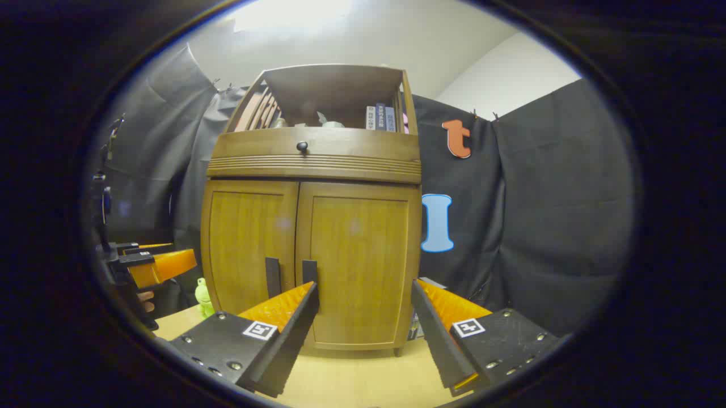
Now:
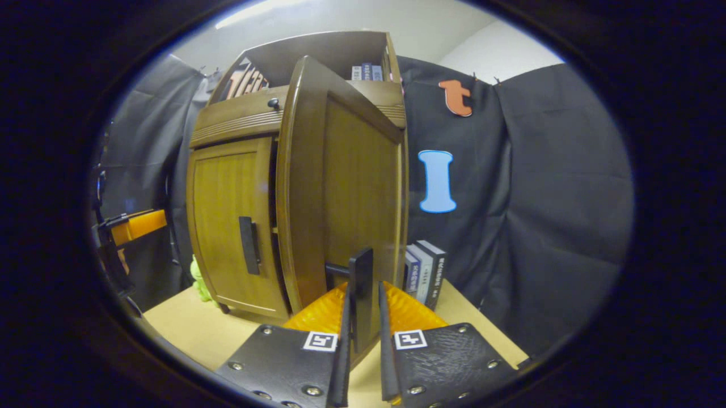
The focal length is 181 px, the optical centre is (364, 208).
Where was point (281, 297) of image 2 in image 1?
hidden
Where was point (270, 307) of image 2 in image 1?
hidden
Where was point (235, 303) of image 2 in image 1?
hidden
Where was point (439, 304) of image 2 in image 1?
hidden
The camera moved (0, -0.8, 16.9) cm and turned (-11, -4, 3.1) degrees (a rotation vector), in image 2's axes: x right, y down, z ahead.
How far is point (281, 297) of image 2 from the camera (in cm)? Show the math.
Same point in image 1: hidden, so can't triangulate
Estimated depth: about 33.7 cm
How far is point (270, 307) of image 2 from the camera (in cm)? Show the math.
Same point in image 1: hidden, so can't triangulate
Estimated depth: about 33.8 cm
